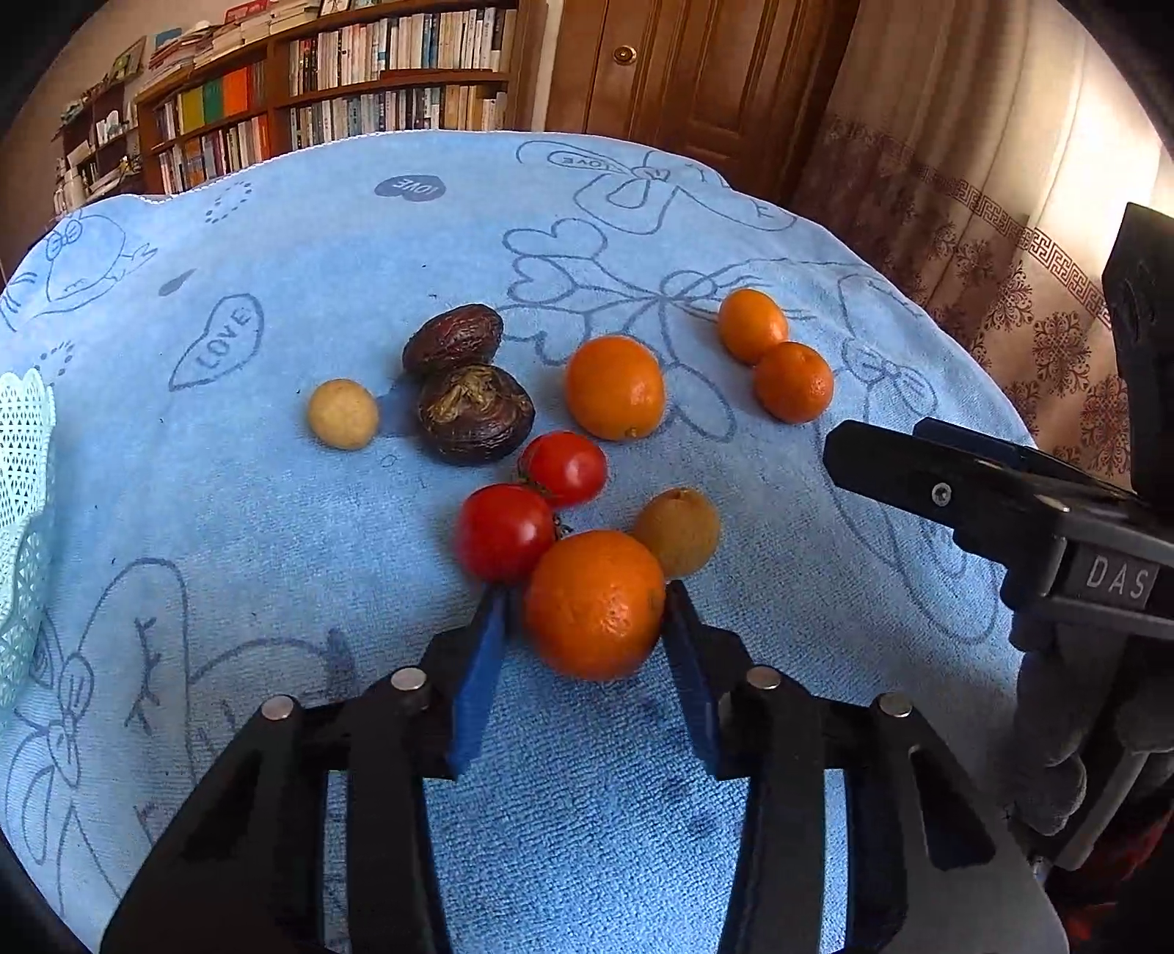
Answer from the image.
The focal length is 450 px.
(1) Is the orange seen at (596,588) more than 2.8 inches wide, edge to edge?
Solution: No.
(2) Need the farther of the orange seen at (596,588) and the small tan fruit seen at (679,525) from the camera.
Solution: small tan fruit
